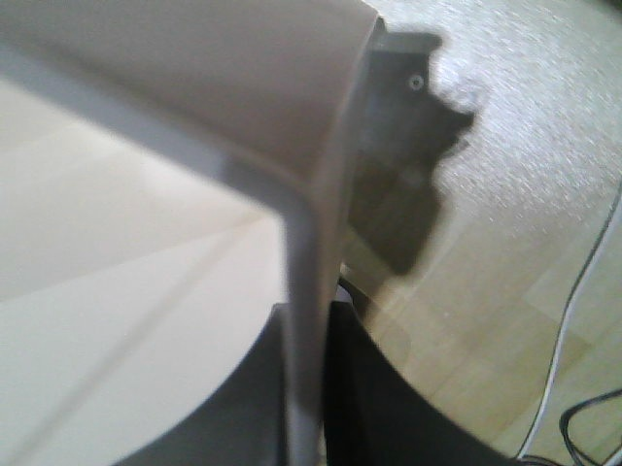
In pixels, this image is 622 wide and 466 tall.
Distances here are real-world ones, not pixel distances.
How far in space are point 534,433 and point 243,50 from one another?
2.568 ft

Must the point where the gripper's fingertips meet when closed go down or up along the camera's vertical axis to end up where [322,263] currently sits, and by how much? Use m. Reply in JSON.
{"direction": "up", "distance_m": 0.021}

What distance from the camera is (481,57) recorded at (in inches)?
22.98

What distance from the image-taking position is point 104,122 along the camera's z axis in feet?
0.268

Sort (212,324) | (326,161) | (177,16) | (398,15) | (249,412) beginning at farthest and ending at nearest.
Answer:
(398,15) > (212,324) > (177,16) > (326,161) > (249,412)

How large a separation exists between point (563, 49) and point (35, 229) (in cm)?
58.5

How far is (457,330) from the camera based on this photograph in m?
0.720

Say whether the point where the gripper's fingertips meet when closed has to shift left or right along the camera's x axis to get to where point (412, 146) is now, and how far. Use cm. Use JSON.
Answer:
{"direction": "right", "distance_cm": 13.8}

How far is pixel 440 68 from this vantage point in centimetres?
59.9

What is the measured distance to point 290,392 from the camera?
0.082m

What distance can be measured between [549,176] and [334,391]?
61.7 centimetres

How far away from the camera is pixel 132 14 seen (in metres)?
0.138

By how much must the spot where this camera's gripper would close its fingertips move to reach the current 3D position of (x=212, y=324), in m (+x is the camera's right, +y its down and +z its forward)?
(-0.056, 0.032, 0.155)

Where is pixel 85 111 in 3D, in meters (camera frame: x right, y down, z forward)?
(-0.038, -0.018, 0.082)

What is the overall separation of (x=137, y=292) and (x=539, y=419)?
67.4cm

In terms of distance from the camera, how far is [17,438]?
0.731 ft

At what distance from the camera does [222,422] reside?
6.8 cm

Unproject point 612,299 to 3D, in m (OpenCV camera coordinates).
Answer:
(0.407, 0.112, 0.653)

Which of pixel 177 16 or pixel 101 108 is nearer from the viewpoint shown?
pixel 101 108

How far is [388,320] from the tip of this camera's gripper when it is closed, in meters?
0.644

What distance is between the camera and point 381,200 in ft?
2.234

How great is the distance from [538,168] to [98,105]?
0.631 m

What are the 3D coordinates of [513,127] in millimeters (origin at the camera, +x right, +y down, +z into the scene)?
(255, -112, 608)

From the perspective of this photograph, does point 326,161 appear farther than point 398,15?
No

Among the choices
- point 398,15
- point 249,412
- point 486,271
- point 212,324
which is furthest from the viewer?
point 486,271

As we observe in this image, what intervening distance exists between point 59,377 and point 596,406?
0.727 m
